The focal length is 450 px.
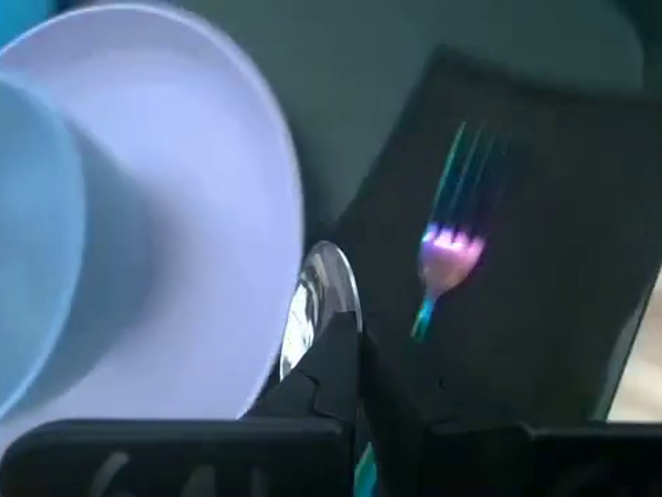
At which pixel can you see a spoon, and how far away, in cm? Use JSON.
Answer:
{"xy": [324, 304], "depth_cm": 11.7}

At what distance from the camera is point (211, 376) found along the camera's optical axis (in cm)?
20.5

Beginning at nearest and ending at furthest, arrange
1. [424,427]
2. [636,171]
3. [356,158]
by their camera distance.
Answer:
[424,427] < [636,171] < [356,158]

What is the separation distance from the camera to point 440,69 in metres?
0.21

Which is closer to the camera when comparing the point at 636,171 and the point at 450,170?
the point at 636,171

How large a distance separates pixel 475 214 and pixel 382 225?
4.1 cm

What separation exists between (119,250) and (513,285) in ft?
0.51

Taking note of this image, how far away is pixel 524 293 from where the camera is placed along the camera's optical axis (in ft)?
0.56

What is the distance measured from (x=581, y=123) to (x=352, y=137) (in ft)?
0.32

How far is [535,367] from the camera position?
163 millimetres

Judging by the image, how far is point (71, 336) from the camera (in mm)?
158

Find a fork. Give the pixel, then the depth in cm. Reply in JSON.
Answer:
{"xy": [451, 242], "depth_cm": 18.8}

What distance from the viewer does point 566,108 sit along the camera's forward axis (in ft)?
0.60

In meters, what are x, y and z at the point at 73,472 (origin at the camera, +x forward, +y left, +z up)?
(0.036, 0.021, -0.019)

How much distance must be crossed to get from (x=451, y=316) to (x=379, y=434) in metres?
0.10

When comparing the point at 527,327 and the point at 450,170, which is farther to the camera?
the point at 450,170

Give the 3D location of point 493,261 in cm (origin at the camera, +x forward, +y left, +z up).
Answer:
(18.0, -6.4, -0.5)

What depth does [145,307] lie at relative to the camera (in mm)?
225

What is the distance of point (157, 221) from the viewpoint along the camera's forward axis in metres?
0.23

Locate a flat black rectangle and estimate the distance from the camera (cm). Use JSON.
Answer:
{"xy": [562, 207], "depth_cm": 17.3}
